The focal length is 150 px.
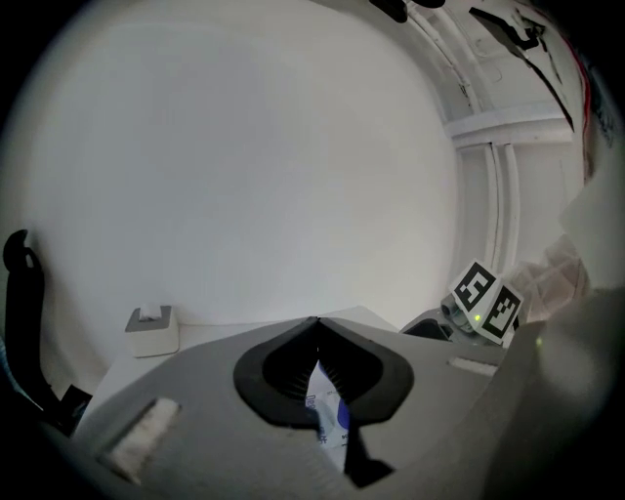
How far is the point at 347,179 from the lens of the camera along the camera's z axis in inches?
18.08

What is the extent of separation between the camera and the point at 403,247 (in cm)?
63.2

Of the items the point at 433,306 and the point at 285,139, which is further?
the point at 433,306

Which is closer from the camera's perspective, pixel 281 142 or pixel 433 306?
pixel 281 142

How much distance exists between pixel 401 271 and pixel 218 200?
78.6 centimetres

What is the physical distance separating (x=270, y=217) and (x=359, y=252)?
0.333 metres

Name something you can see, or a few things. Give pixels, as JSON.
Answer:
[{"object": "pack", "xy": [328, 416]}]

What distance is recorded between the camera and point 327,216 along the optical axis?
449 millimetres

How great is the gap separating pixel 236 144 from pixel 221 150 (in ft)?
0.146

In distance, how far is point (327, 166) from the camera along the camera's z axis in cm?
42.5

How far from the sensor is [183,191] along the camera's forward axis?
28.2cm

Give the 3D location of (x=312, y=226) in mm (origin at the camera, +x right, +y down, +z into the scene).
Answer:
(-2, -61, 435)

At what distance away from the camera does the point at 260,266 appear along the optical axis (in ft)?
1.277

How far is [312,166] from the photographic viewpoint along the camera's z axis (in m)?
0.406

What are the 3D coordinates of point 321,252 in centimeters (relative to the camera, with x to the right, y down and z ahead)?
(2.6, 1.8, 45.9)

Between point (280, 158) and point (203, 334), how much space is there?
52.3 centimetres

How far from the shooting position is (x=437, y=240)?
2.618 ft

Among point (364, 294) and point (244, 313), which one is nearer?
point (244, 313)
